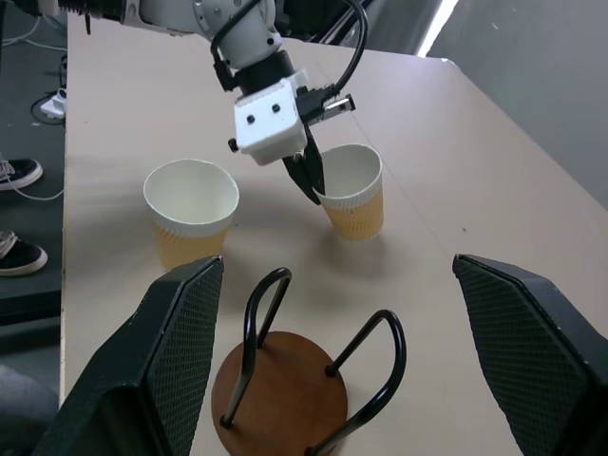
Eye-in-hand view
Input: Camera-to-pixel column 237, row 357 range, in centimeters?
Output: Its depth is about 29.7 cm.
Input: I want to know how far pixel column 566, row 389 is from the camera. (Unit: centimeters)
Output: I'd say 6.2 cm.
Input: Please estimate how far pixel column 459, row 240 lies from pixel column 430, row 183. (Unit: centimeters)
Output: It's about 10.3 cm.
Input: I need to know: is pixel column 561, row 374 nearer the camera than pixel column 406, row 275 is? Return a boolean.
Output: True
Input: Next, the distance between pixel column 561, row 374 and pixel column 406, row 275. (Unit: centimeters)
Output: approx 35.8 cm
Input: Say which is nearer to the lens: pixel column 401, row 227 or pixel column 430, row 183.
Output: Pixel column 401, row 227 is the nearer one.
Input: I'd like to know the distance between pixel column 566, row 389 and pixel column 237, row 357. (Unit: centimeters)
Output: They're about 26.4 cm apart.
